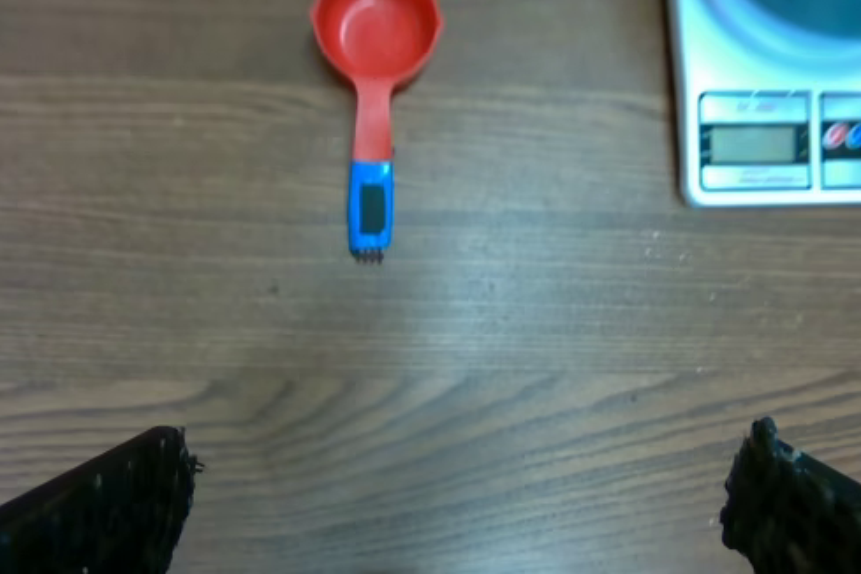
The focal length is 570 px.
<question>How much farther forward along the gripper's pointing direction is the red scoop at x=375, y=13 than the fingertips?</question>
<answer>0.273 m.</answer>
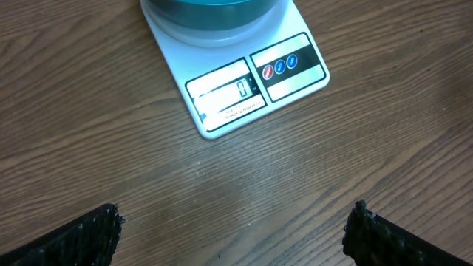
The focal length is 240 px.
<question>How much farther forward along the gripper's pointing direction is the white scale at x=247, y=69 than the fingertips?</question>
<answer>0.179 m.</answer>
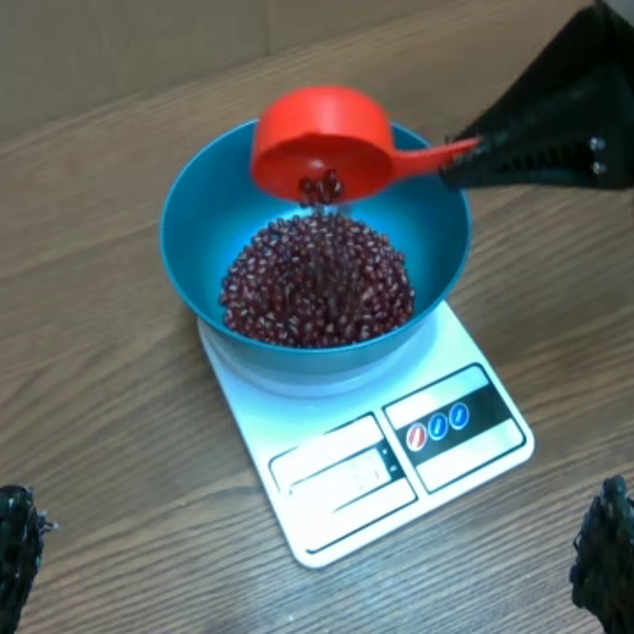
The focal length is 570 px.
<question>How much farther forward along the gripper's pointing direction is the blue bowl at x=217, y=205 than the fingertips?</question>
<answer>0.275 m.</answer>
